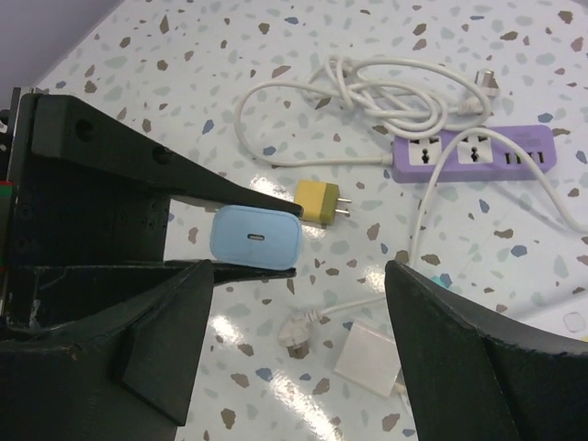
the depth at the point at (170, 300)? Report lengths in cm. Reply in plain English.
The point at (170, 300) has a depth from the camera of 10.1 cm.
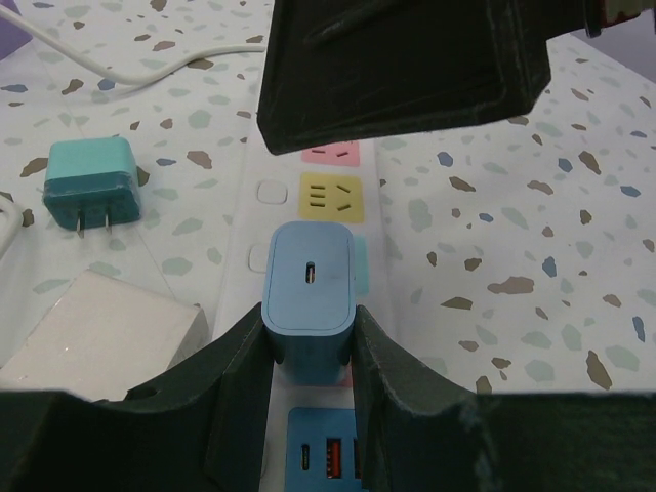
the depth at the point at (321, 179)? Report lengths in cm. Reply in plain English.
The point at (321, 179) has a depth from the camera of 22.0 cm.
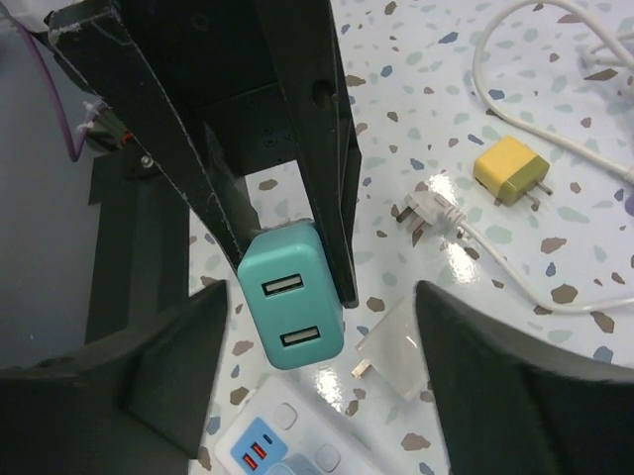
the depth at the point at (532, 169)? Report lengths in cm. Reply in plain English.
The point at (532, 169) has a depth from the camera of 30.9 cm.
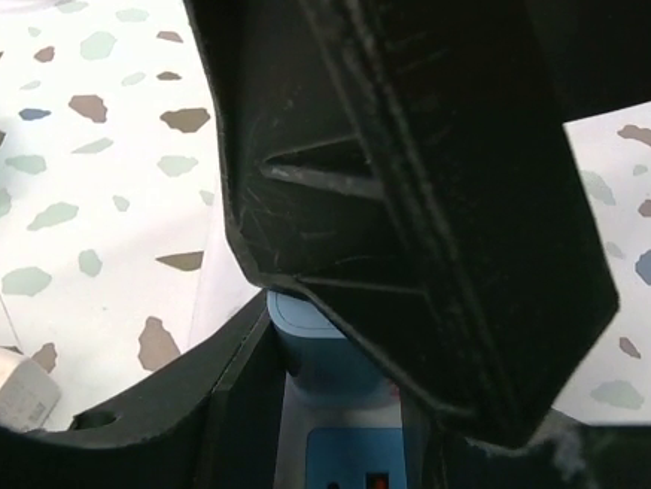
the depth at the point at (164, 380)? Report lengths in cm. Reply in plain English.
The point at (164, 380) has a depth from the camera of 9.3 cm.
